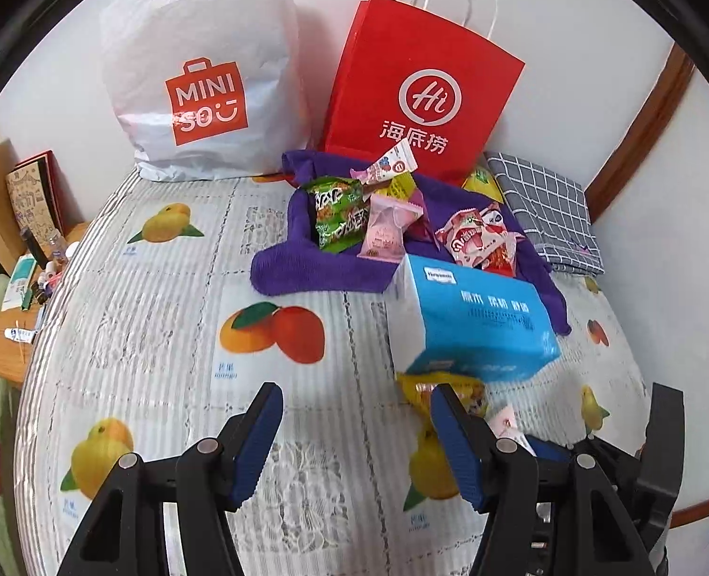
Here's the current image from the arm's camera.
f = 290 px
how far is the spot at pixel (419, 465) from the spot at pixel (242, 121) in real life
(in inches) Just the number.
14.7
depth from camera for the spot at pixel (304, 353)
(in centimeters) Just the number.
21.4
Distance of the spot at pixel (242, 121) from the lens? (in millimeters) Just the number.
273
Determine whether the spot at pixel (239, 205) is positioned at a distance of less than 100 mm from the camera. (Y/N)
N
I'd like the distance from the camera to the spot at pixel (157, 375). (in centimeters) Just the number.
16.8
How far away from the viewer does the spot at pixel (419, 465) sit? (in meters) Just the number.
0.176
